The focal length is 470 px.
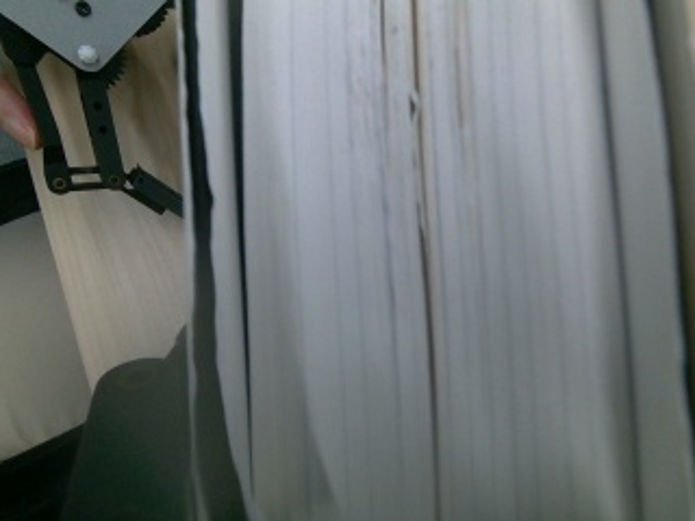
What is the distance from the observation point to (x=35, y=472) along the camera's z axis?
1.186 feet

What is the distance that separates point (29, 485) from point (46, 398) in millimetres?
67

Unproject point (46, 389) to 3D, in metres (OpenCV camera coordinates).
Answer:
(-0.227, 0.098, 0.359)

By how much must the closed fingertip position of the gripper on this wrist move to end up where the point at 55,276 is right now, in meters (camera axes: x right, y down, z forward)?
(-0.232, 0.006, 0.247)

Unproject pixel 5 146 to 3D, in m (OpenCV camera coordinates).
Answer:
(-0.754, -0.252, 1.047)

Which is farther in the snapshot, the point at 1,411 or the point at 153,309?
the point at 1,411

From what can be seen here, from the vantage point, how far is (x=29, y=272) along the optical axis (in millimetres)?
360

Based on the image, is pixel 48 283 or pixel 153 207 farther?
pixel 48 283

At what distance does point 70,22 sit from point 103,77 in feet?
0.140

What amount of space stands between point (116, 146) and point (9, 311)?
0.708ft

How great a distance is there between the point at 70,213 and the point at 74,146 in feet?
0.129

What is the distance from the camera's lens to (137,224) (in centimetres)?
26.8

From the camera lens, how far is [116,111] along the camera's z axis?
27.7 cm

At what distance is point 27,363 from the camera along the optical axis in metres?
0.353

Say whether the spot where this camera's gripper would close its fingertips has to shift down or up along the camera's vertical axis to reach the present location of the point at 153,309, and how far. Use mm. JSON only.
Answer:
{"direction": "down", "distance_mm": 20}

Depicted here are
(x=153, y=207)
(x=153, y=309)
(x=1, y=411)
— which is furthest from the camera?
(x=1, y=411)

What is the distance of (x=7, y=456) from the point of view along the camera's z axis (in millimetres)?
365

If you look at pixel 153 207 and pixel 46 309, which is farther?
pixel 46 309

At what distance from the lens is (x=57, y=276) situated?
0.359m

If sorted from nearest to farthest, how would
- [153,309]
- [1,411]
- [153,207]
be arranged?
[153,207] < [153,309] < [1,411]

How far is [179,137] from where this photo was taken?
271 mm

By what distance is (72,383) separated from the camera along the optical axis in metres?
0.364

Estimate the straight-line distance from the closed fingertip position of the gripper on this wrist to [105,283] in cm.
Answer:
21.2

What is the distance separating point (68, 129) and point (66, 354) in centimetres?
17.7

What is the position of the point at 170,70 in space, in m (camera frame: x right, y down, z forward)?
(-0.103, -0.111, 0.277)

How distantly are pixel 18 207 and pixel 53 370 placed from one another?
18.3 cm
